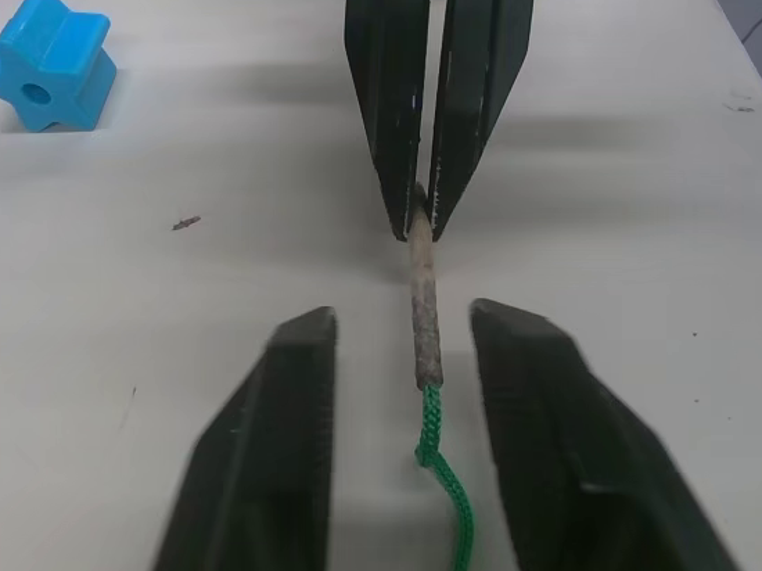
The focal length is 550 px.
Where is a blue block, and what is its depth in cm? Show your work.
Position in the image: (45, 75)
Edge pixels: (20, 120), (93, 12)
Apparent size = √((93 - 20)² + (120 - 12)²) = 130 px
Physical size ≈ 3.9 cm
Distance from the camera = focal length × physical size / apparent size = 550 × 3.9 / 130 = 16.5 cm
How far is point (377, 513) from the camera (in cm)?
10.0
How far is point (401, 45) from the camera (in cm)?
10.3
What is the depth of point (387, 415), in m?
0.109
